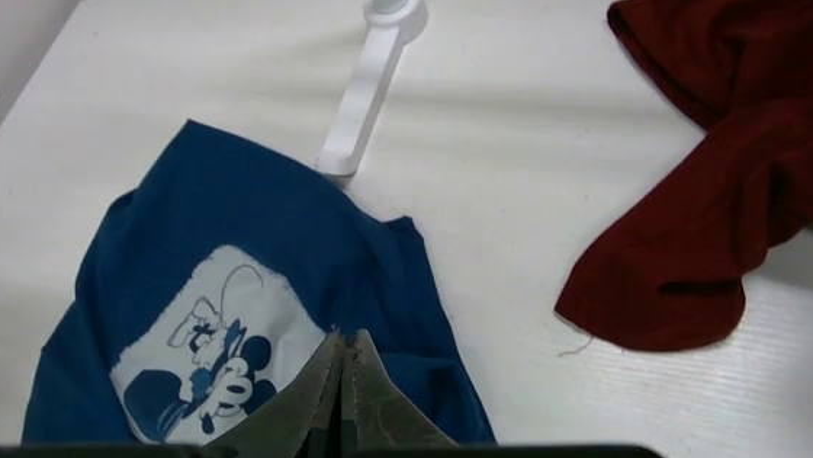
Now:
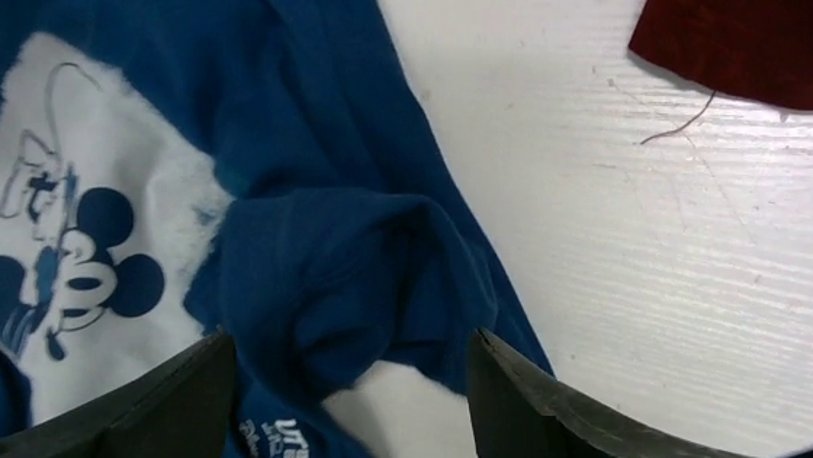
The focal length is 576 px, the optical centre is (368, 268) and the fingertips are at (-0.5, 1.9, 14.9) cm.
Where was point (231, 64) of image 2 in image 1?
[346, 283]
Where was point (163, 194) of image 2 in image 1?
[288, 347]
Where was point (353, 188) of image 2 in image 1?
[409, 355]
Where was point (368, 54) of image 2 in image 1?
[424, 291]
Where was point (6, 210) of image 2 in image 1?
[174, 342]
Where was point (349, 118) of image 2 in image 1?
[410, 321]
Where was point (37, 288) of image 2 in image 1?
[192, 391]
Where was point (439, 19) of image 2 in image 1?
[461, 281]
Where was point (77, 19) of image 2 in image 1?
[259, 243]
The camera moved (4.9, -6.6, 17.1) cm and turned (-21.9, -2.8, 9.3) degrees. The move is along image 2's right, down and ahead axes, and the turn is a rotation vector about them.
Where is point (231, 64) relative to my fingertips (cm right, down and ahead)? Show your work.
In image 1: (346, 283)
Lens distortion: small
Without the rotation = (346, 283) rotated by (21.9, 2.8, -9.3) degrees = (358, 56)
Shift in x = 358 - 231 = 127 px
Pixels from centre = 358 - 368 = -10 px
Depth = (focal length * move right - pixels from centre * move ahead) / shift = (576 * 4.9 - (-10) * 17.1) / 127 = (2822.4 - (-171)) / 127 = 2993.4 / 127 = 23.6 cm
Right of the camera = (x - centre x) * depth / focal length = (231 - 368) * 23.6 / 576 = -5.6 cm
Down from the camera = (y - centre y) * depth / focal length = (64 - 268) * 23.6 / 576 = -8.4 cm
Offset = (right, down, depth) - fingertips = (-5.6, -8.4, 23.6) - (-0.5, 1.9, 14.9) = (-5.1, -10.3, 8.7) cm
Between the fingers? no
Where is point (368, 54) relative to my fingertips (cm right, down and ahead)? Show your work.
In image 1: (424, 291)
Lens distortion: small
Without the rotation = (424, 291) rotated by (21.9, 2.8, -9.3) degrees = (442, 50)
Shift in x = 442 - 368 = 74 px
Pixels from centre = 442 - 368 = 74 px
Depth = (focal length * move right - pixels from centre * move ahead) / shift = (576 * 4.9 - 74 * 17.1) / 74 = (2822.4 - 1265.4) / 74 = 1557 / 74 = 21.0 cm
Right of the camera = (x - centre x) * depth / focal length = (368 - 368) * 21.0 / 576 = 0.0 cm
Down from the camera = (y - centre y) * depth / focal length = (54 - 268) * 21.0 / 576 = -7.8 cm
Offset = (right, down, depth) - fingertips = (0.0, -7.8, 21.0) - (-0.5, 1.9, 14.9) = (0.5, -9.7, 6.1) cm
Between the fingers? no
